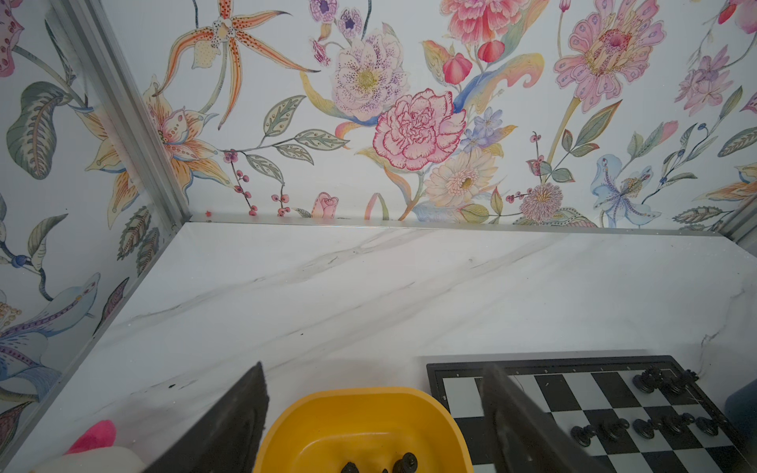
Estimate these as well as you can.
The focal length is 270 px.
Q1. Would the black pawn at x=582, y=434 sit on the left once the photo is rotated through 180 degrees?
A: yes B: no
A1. A: yes

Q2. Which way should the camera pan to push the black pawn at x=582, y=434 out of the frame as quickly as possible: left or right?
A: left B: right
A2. A: left

